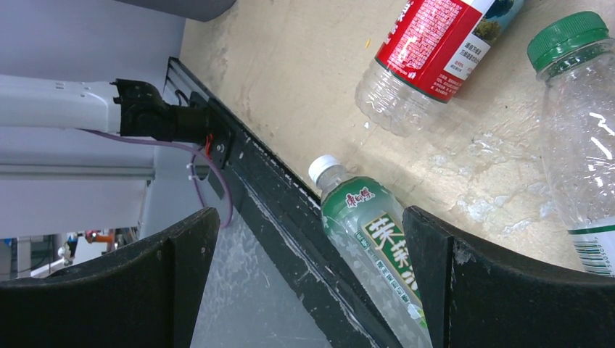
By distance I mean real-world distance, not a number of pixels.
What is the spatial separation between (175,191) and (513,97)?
66.9 cm

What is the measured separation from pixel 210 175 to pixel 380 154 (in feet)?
1.20

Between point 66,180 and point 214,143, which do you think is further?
point 66,180

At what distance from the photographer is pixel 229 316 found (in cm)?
50.4

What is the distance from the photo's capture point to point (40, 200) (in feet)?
2.79

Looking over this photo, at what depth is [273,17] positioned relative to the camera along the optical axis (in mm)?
422

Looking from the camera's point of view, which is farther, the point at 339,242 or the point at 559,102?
the point at 339,242

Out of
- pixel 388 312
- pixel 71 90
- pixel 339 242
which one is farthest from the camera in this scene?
pixel 71 90

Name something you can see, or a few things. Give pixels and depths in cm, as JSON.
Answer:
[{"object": "green-labelled bottle", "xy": [373, 250], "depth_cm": 22.0}]

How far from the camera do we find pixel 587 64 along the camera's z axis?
5.86 inches

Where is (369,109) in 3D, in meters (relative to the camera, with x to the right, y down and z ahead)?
(0.040, -0.049, 0.223)

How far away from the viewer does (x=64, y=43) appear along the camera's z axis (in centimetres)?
61.6

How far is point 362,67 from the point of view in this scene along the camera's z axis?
30.5 centimetres

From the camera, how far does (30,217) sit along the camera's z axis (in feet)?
2.84

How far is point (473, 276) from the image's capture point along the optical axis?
0.09 metres

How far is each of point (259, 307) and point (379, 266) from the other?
0.28 meters

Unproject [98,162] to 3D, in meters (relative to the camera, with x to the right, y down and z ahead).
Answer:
(-0.529, -0.038, 0.763)

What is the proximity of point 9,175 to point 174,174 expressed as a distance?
337mm
